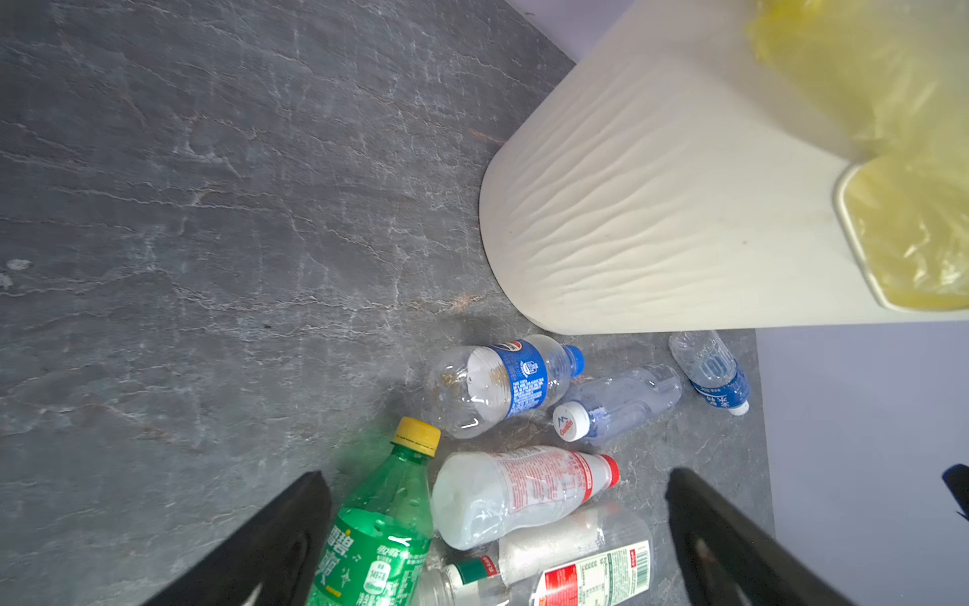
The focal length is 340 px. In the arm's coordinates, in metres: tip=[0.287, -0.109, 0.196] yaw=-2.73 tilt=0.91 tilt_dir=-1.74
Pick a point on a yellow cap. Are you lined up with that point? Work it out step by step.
Yellow cap: pixel (417, 436)
Spot straight below the gripper: (335, 434)
Gap right in the picture ≈ 0.042 m
Gap up in the picture ≈ 0.000 m
Picture right, in the arm's axes = (cos(yaw), sin(yaw)) = (cos(-2.73), sin(-2.73)) = (-0.916, -0.400)
Picture up, in the arm's axes = (-sin(yaw), cos(yaw)) = (0.400, -0.916)
Move = gap right * picture right + gap up * picture up = 0.042 * (-0.916, -0.400) + 0.000 * (0.400, -0.916) = (-0.038, -0.017) m
Target = tip + move = (0.287, -0.109) + (-0.038, -0.017) = (0.249, -0.126) m
Distance to move = sqrt((-0.038)^2 + (-0.017)^2) = 0.042 m
Lined up (within 0.02 m)? 0.042 >= 0.02, so no
